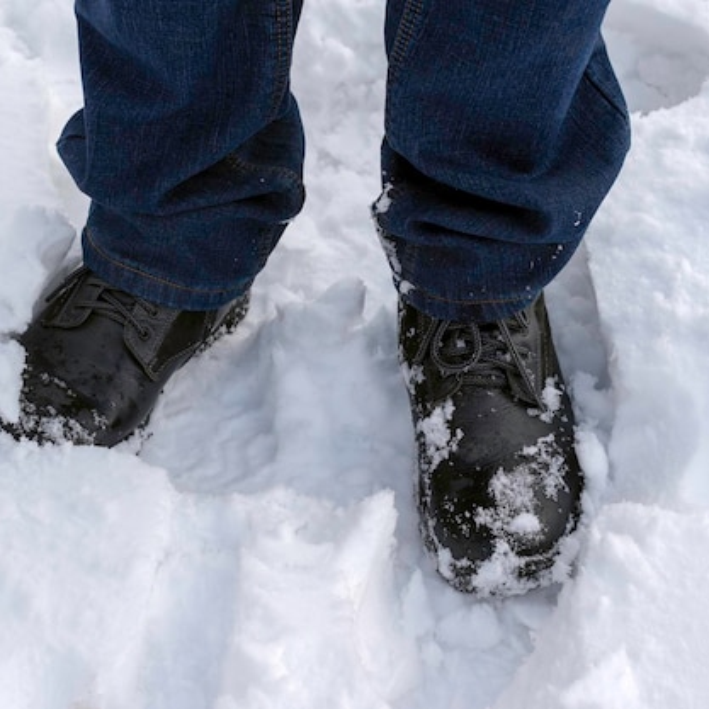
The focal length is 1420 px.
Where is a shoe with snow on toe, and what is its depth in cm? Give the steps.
Pixel: (492, 448)
Edge pixels: (475, 325), (512, 594)
Apparent size = sqrt((512 - 475)**2 + (594 - 325)**2) = 272 px
Actual size ~ 18.5 cm
Depth = focal length * actual size / apparent size = 1420 * 18.5 / 272 = 96.6 cm
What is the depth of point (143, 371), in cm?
101.2
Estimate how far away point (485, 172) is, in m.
0.900
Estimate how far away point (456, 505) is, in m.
0.953
